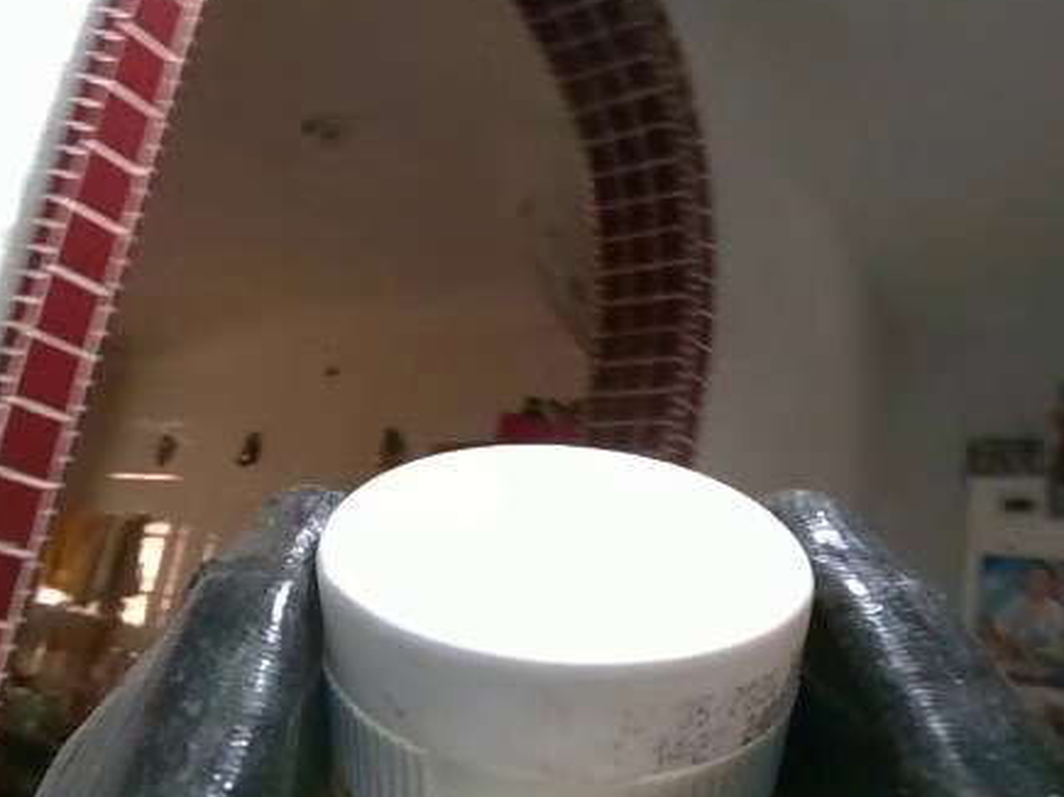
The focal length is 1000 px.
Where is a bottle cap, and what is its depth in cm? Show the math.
Position in the image: (568, 624)
Edges: (328, 672), (796, 672)
Span in pixels = 796 - 328 = 468 px
Actual span ≈ 3.2 cm
Depth = focal length · actual span / span in pixels = 1000 · 3.2 / 468 = 6.8 cm
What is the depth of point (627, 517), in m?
0.079
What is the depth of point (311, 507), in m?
0.084
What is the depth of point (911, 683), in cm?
6.5
